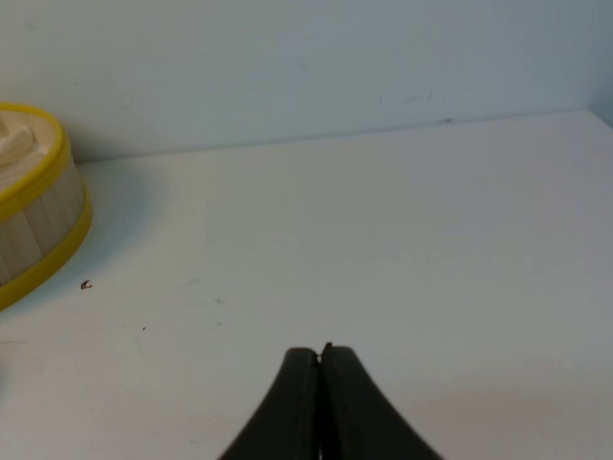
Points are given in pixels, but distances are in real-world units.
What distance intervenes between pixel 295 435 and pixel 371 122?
0.499 metres

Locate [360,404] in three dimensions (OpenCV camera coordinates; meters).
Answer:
(0.008, 0.027, 0.090)

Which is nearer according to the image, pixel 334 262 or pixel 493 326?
pixel 493 326

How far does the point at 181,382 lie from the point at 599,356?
8.75 inches

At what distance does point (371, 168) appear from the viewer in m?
0.503

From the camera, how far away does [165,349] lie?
339 mm

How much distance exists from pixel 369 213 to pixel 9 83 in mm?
347

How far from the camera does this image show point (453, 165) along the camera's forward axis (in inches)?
19.41

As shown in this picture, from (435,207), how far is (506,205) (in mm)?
51

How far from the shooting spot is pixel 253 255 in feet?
1.340

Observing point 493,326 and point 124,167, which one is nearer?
point 493,326

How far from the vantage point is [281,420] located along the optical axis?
0.086m

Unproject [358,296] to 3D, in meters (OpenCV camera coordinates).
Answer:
(0.033, 0.042, 0.361)

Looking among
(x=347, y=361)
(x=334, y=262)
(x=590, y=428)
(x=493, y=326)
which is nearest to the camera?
(x=347, y=361)

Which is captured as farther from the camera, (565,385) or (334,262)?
(334,262)

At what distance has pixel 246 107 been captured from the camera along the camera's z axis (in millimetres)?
546

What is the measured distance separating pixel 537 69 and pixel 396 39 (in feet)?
0.439

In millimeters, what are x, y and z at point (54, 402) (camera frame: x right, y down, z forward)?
(-137, 94, 313)

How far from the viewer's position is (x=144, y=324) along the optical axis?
359mm

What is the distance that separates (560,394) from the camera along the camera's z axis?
28.6 centimetres

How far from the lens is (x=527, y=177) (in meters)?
0.464

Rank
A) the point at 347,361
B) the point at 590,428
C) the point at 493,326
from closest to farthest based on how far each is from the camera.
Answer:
the point at 347,361, the point at 590,428, the point at 493,326

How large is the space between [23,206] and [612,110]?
20.41 inches
